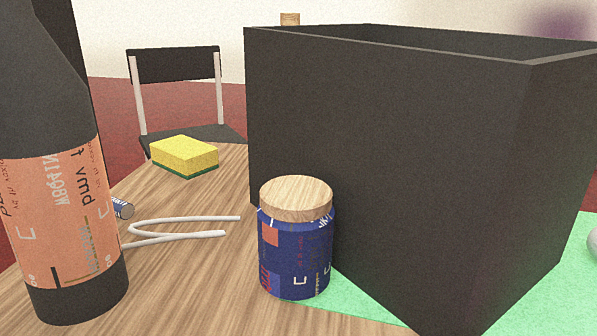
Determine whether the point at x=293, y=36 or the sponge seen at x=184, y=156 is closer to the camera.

The point at x=293, y=36.

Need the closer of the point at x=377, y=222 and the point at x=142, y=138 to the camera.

The point at x=377, y=222.

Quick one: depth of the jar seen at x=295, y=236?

0.303m.

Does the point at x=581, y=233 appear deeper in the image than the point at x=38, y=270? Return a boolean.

True

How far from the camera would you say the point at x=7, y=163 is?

0.250m.

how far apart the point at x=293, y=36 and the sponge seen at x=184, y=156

0.285m.

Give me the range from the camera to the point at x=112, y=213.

0.320m.

